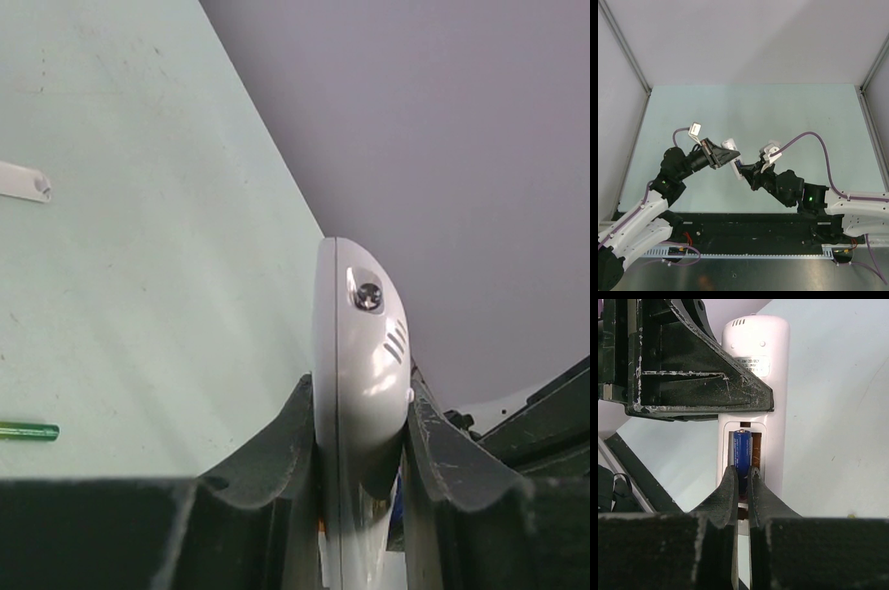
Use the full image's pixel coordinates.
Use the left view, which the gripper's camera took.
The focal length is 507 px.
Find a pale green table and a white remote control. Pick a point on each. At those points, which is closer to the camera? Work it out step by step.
Pale green table: pixel (110, 298), depth ≈ 40.3 cm
White remote control: pixel (361, 337), depth ≈ 10.0 cm
Compare the depths: 10.0 < 40.3
Answer: white remote control
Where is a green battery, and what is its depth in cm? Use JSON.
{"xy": [16, 431], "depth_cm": 29.9}
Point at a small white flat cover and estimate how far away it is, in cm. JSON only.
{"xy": [4, 178], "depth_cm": 36.4}
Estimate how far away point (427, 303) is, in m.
0.851
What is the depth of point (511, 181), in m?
0.755
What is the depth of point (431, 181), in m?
0.789
